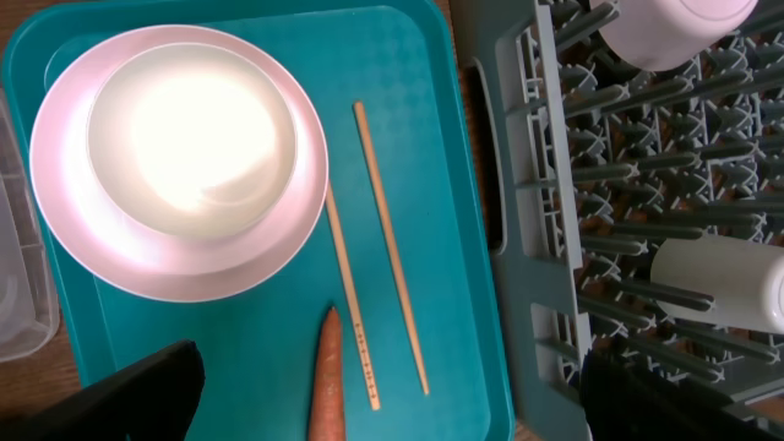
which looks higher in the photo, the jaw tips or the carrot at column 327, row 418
the jaw tips

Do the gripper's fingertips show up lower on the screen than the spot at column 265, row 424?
no

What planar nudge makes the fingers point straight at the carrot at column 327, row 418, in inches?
left 1.9 inches / down 7.3 inches

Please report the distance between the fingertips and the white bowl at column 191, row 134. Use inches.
around 10.0 inches

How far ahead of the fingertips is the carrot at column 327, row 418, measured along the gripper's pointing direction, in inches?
around 5.0 inches

